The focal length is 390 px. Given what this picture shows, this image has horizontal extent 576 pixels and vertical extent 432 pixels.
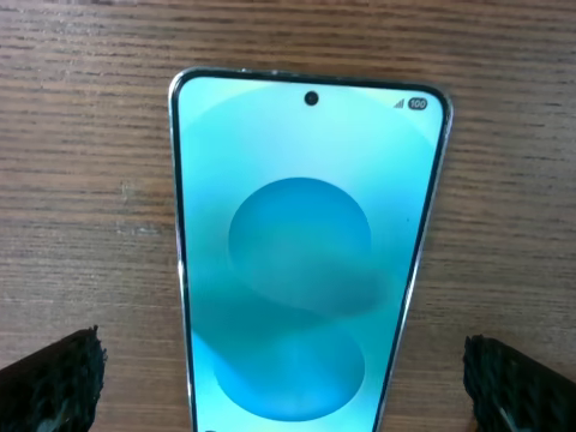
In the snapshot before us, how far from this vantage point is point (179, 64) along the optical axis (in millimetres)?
102

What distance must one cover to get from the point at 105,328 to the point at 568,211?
0.518ft

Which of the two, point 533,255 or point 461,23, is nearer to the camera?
point 461,23

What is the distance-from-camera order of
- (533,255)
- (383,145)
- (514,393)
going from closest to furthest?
(514,393) < (383,145) < (533,255)

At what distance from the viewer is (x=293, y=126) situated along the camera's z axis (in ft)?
0.330

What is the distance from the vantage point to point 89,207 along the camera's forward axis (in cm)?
11.8

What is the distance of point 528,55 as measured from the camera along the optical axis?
0.329ft

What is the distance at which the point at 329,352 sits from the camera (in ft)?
0.441

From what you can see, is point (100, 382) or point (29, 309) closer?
point (100, 382)

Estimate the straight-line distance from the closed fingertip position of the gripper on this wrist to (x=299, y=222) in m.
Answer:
0.037

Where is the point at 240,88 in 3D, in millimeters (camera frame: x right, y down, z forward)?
(-12, -32, 97)

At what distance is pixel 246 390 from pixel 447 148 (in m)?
0.108

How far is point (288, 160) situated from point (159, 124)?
37 mm

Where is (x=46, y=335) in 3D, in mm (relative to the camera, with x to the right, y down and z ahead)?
(-86, 43, 138)

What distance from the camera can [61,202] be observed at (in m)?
0.117

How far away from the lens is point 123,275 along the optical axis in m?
0.128

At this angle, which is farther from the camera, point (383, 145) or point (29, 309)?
point (29, 309)

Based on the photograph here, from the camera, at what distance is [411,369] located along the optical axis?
14.5cm

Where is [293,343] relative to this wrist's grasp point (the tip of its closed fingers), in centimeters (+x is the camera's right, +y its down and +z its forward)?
(0.2, 1.0, 3.8)

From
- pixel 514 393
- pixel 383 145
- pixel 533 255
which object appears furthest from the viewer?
pixel 533 255

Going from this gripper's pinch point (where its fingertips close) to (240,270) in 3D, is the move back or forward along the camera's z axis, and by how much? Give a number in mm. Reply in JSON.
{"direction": "forward", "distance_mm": 26}

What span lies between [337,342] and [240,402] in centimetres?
4.5

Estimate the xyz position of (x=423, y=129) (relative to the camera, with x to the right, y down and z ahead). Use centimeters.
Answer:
(3.5, -2.3, 10.0)

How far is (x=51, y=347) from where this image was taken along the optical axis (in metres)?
0.080

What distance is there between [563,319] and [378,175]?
0.092m

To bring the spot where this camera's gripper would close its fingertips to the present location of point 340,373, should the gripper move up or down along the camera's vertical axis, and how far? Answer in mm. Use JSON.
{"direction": "down", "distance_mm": 23}
